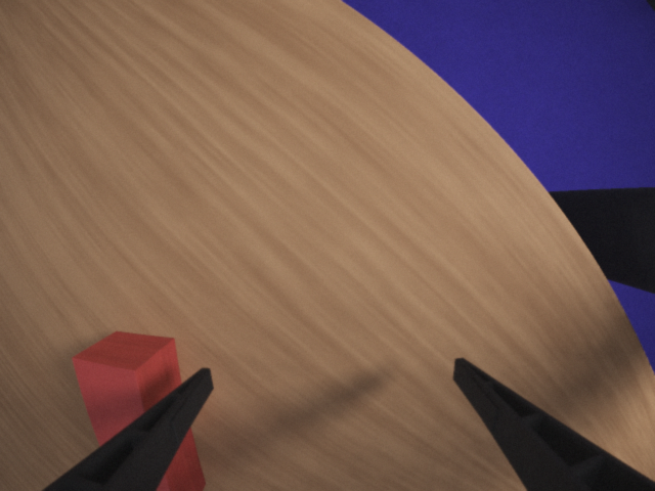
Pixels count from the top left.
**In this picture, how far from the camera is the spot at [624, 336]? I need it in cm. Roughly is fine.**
14

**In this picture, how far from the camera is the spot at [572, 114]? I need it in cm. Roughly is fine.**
94

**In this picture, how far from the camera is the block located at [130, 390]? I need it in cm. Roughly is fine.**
11

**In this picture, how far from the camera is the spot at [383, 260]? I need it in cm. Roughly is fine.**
14

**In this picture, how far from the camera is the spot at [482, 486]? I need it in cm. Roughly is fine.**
16

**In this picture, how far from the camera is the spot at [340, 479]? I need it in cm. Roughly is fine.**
16

